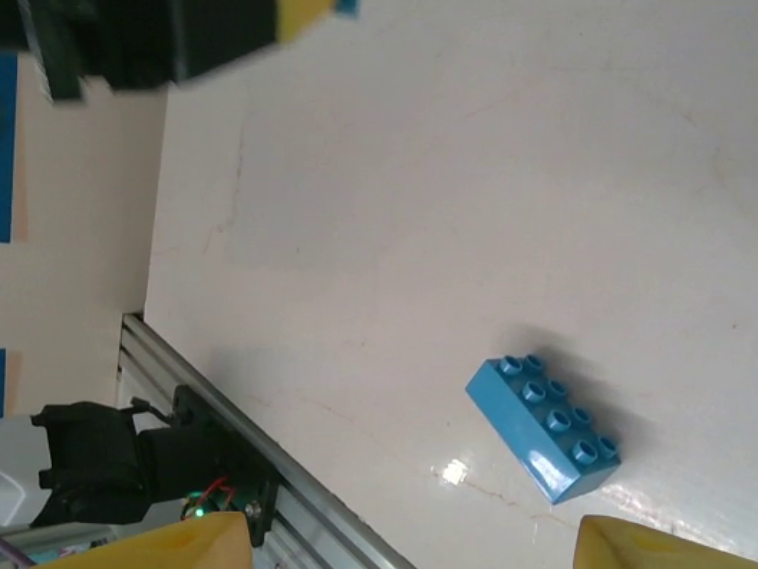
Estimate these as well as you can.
> Advance the TCP 6.9 centimetres along its approach direction: would it remain short of the blue lego seen at (549,433)? (yes/no)
yes
> Left or right: which way must the jaws travel to line up with the blue lego seen at (549,433)? Tell me briefly.
Right, I think.
